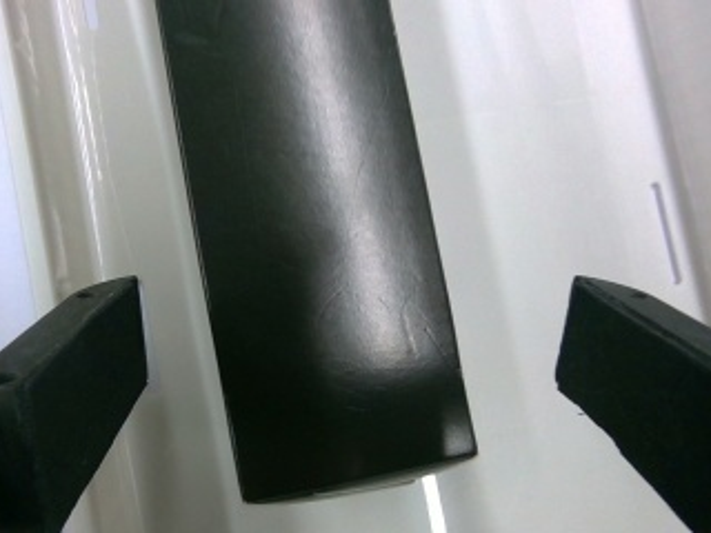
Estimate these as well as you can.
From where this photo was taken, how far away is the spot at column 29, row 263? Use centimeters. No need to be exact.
13 cm from the camera.

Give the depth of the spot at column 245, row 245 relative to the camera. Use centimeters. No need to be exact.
Roughly 10 cm from the viewpoint.

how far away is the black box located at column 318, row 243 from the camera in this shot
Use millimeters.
I'd say 102 mm.

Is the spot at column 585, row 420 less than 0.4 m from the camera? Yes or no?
yes

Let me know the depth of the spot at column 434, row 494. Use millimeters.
149 mm, roughly.

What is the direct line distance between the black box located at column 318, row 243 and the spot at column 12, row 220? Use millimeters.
Just about 102 mm.

